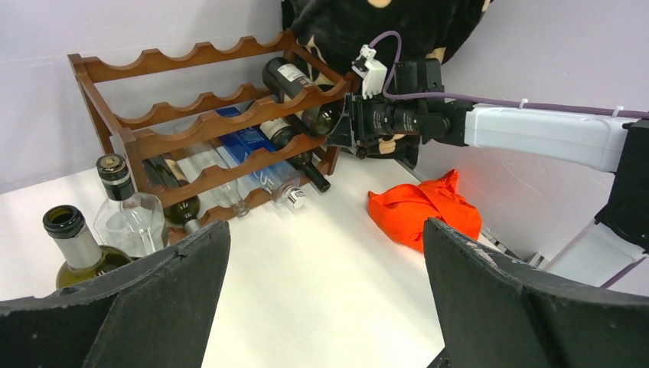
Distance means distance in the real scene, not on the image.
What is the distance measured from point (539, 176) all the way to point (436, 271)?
0.729 m

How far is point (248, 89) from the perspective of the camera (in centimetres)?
76.3

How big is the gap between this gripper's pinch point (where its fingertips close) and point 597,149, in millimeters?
358

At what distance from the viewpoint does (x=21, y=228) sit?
1.874 ft

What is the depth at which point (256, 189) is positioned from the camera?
692mm

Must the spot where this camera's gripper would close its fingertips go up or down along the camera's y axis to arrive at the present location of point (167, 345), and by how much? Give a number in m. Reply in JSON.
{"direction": "down", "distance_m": 0.026}

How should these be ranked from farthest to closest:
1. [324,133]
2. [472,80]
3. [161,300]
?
[472,80], [324,133], [161,300]

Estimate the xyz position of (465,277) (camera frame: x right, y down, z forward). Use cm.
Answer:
(4.2, 2.9, 10.2)

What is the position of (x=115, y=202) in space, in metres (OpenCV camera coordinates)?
(-0.253, 0.020, 0.388)

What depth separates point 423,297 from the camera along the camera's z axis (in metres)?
0.645

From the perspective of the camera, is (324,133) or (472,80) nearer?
(324,133)

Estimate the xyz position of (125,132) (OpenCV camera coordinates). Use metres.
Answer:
(-0.260, -0.067, 0.418)

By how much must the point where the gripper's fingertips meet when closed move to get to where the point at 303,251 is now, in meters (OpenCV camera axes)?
(-0.050, 0.113, 0.510)

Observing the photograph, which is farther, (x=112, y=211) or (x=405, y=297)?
(x=405, y=297)

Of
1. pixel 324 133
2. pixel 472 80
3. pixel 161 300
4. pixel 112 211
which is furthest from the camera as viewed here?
pixel 472 80

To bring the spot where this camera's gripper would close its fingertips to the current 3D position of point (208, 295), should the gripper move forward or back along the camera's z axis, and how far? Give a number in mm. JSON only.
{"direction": "back", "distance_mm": 28}

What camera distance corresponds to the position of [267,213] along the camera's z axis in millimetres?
705

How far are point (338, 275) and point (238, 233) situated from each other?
0.698 ft

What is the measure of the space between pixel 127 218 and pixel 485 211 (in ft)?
2.605

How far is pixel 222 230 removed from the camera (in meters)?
0.137

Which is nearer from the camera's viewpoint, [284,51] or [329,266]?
[329,266]

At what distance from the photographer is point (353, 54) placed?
1.990ft

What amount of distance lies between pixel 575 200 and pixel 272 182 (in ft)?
2.075

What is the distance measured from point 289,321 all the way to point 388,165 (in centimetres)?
50.0

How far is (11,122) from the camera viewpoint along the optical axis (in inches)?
21.79

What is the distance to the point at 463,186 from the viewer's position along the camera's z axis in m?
0.876

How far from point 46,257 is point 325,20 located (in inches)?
24.57
